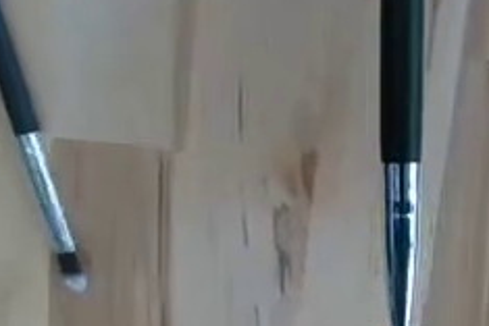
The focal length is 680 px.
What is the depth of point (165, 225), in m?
0.232
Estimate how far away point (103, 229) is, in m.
0.231
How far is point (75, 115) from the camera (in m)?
0.222
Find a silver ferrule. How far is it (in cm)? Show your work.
Pixel: (30, 142)
Endpoints: (27, 133), (65, 252)
Apparent span = √((65 - 27)² + (252 - 133)²) = 125 px
Actual span ≈ 4.1 cm
Depth = focal length · actual span / apparent span = 680 · 4.1 / 125 = 22.3 cm
